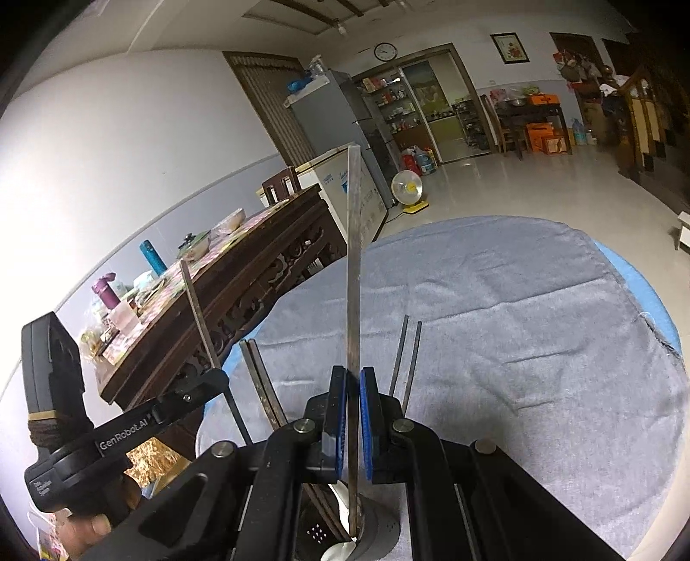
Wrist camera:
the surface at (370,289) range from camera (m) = 0.56
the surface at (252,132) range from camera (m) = 1.92
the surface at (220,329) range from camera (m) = 0.59
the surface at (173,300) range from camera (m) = 0.49
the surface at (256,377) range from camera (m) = 0.18
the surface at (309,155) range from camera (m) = 2.58
